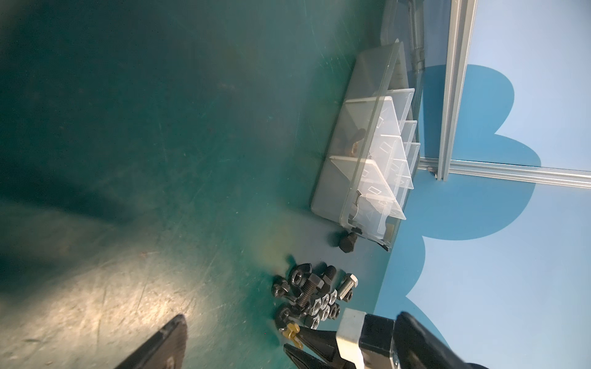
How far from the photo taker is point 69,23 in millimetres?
78

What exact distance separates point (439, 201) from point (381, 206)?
531 millimetres

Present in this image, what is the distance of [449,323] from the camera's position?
620 mm

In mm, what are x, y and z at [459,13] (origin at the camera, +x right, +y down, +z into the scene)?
(246, -248, 304)

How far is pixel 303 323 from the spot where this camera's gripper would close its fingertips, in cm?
23.4

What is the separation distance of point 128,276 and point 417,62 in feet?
1.756

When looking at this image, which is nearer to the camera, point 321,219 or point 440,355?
point 440,355

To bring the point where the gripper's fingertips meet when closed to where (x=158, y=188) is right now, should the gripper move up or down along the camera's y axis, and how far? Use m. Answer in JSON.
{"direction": "up", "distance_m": 0.053}

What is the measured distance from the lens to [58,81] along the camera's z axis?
79mm

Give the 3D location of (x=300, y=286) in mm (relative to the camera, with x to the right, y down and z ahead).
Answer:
(10, 109, 260)

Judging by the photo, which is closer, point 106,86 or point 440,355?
point 440,355

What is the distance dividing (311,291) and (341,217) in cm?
10.9

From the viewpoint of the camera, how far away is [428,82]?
0.461 metres

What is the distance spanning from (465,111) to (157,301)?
67.7 cm

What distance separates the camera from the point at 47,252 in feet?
0.284

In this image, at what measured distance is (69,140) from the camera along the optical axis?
3.32 inches

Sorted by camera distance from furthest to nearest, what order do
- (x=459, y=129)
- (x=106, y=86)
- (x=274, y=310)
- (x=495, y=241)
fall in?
(x=495, y=241) > (x=459, y=129) > (x=274, y=310) > (x=106, y=86)

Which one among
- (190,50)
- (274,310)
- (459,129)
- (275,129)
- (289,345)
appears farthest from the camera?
(459,129)

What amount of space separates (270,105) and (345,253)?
28.7cm

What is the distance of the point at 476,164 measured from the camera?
0.639 meters

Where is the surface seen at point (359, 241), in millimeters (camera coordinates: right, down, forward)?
(135, 91, 414)

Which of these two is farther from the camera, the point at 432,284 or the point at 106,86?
the point at 432,284

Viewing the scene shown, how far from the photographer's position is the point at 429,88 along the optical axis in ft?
1.541

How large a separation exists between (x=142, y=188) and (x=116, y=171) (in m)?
0.014

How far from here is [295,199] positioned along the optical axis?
8.50 inches

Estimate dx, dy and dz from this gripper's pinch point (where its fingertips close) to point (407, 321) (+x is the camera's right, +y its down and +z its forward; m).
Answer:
(0.048, 0.000, -0.009)

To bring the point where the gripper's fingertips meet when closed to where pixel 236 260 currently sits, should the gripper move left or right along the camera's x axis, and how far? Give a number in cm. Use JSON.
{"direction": "left", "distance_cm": 4.6}
